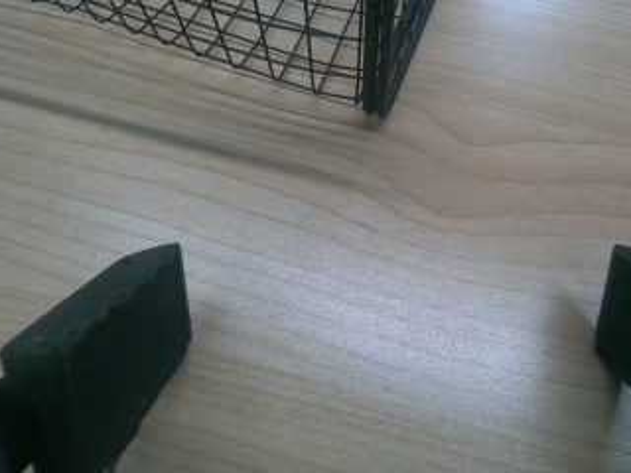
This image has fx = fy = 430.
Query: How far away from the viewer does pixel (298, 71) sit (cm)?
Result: 13.6 cm
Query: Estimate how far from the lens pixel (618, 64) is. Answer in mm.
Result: 128 mm
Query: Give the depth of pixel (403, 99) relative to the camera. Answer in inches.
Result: 5.0 in
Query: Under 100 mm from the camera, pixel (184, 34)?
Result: no
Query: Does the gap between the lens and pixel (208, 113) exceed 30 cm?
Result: no
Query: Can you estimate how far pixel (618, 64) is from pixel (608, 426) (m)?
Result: 0.110 m
